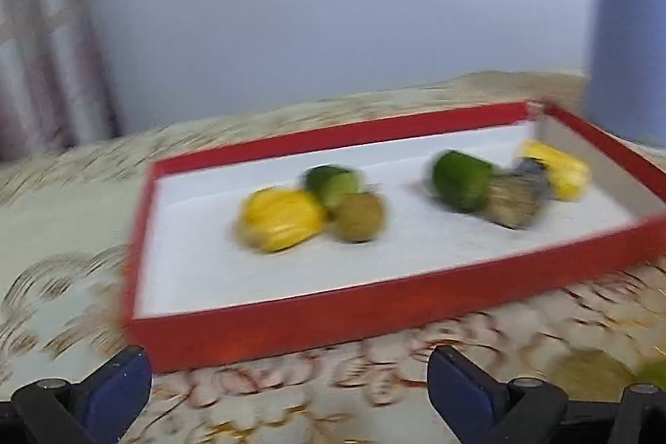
Prompt: Suppose the frame were flipped horizontally; would the brown kiwi then be rightward of the brown fruit near 592,376?
Response: yes

Prompt: Does nudging the brown fruit near 592,376 toward the left edge of the picture mean closing in on the brown kiwi sideways?
Response: yes

Prompt: If someone denied that the brown fruit near 592,376 is farther from the camera than the brown kiwi, would they be right or wrong?
Response: right

Prompt: If this photo were converted to a disparity image with closer points shown lighter, which would be lighter, the brown kiwi or the brown fruit near 592,376?
Response: the brown fruit

